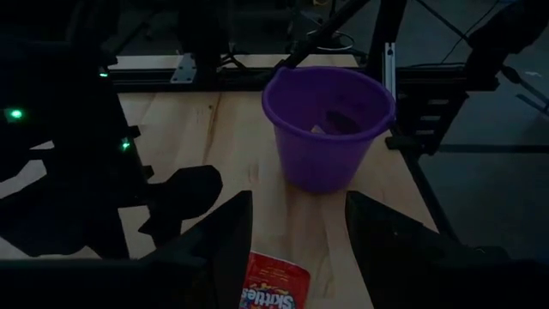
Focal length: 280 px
estimated depth of pixel [490, 156]: 1.67 metres
nearer to lens (pixel [246, 196] / pixel [364, 30]): Pixel [246, 196]
which farther pixel [527, 233] vs pixel [515, 116]: Pixel [515, 116]
pixel [522, 125] observed depth: 1.90 metres
measured distance pixel [490, 156] to pixel [246, 196]: 2.05 metres
